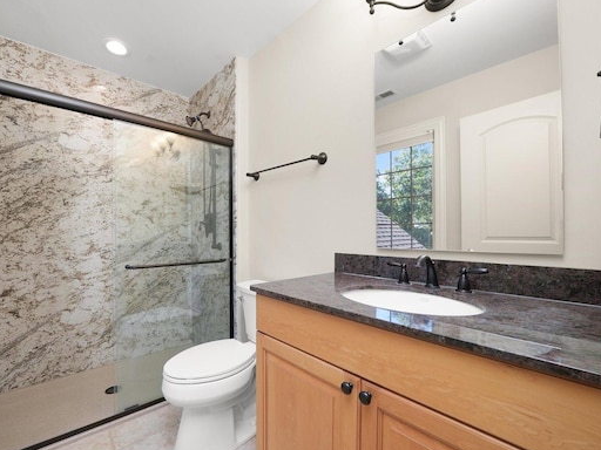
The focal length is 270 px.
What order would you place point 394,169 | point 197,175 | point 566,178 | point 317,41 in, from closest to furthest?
point 566,178 → point 394,169 → point 317,41 → point 197,175

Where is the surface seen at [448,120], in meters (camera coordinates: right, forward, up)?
(0.59, 1.20, 0.42)

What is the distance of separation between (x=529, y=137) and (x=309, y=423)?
1.22m

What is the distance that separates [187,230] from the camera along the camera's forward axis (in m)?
1.93

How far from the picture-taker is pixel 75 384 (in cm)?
180

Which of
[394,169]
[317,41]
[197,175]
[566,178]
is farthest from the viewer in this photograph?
[197,175]

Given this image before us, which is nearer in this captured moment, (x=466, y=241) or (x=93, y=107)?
(x=466, y=241)

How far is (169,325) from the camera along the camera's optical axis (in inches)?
72.1

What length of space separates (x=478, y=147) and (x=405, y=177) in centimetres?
28

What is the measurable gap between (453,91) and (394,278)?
809 millimetres

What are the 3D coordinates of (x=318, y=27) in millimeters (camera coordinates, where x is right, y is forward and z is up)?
(90, 1645, 1134)

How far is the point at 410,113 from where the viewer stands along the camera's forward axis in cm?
129

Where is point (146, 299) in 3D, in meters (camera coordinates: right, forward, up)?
(-1.04, 1.71, -0.50)

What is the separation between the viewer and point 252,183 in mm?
2076

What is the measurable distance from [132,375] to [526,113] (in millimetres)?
2351

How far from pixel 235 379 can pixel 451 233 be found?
1.18 meters

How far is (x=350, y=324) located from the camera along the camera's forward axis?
0.79 meters

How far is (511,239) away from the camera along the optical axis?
3.46 ft

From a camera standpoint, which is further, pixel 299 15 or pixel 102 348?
pixel 102 348

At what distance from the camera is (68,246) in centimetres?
195

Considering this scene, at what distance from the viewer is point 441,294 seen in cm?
102

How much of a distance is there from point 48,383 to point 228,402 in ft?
5.23
